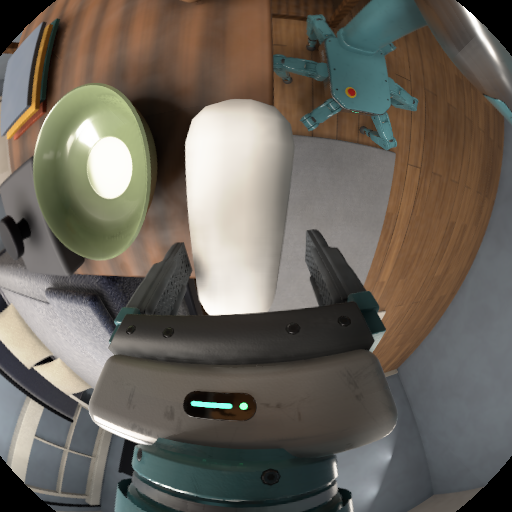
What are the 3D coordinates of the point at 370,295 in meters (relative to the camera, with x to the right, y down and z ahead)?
(0.052, 0.018, 0.077)

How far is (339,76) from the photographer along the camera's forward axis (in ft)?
1.526

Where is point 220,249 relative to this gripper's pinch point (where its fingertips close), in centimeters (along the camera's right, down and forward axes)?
(-1.3, 0.0, -3.6)

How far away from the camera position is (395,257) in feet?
3.973

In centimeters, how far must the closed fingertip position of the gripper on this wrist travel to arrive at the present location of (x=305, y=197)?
91.1

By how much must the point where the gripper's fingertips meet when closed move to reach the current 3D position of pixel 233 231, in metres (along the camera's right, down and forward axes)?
(-0.004, -0.010, -0.043)

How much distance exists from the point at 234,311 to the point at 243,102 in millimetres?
140

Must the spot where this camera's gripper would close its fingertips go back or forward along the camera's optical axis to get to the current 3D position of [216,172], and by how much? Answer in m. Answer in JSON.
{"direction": "back", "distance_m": 0.060}

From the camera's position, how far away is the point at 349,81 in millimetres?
472

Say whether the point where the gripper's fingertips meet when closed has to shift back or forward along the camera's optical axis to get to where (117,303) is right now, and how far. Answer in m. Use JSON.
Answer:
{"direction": "forward", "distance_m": 0.342}

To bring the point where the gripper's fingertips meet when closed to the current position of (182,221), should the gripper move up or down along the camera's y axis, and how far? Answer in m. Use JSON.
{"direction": "up", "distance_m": 0.028}

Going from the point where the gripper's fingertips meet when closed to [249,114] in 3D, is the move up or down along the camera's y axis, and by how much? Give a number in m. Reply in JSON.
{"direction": "up", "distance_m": 0.067}

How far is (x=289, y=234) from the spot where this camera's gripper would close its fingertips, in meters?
0.958

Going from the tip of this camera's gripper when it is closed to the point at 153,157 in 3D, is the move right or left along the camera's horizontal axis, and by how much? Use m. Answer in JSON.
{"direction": "left", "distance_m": 0.058}

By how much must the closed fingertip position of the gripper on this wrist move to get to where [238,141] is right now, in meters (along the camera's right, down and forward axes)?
(0.000, -0.052, -0.069)

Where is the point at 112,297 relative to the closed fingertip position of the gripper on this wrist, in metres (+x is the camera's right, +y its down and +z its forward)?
(-0.430, 0.131, 0.324)

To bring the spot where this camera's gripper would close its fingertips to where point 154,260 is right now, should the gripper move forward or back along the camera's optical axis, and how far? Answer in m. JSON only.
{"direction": "forward", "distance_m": 0.038}

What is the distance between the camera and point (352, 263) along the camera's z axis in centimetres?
119.6

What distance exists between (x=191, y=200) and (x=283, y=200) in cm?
5.5

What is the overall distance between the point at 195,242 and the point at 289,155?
80mm
